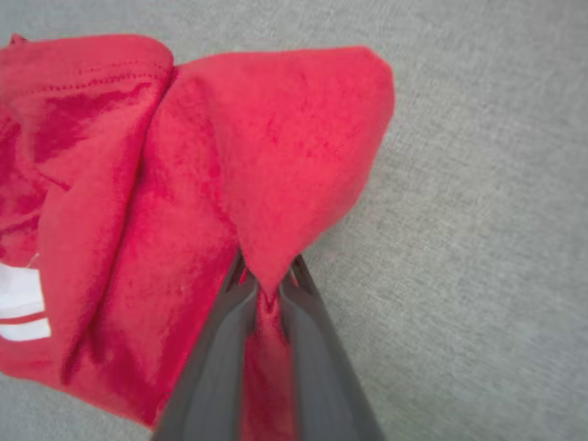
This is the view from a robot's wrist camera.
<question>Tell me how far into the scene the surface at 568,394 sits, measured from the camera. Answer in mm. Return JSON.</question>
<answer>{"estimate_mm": 111}</answer>
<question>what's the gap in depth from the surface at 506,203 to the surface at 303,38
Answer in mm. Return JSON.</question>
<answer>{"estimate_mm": 33}</answer>
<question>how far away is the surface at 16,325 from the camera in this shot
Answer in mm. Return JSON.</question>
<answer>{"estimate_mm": 130}</answer>
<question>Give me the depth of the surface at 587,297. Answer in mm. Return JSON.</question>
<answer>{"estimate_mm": 117}</answer>
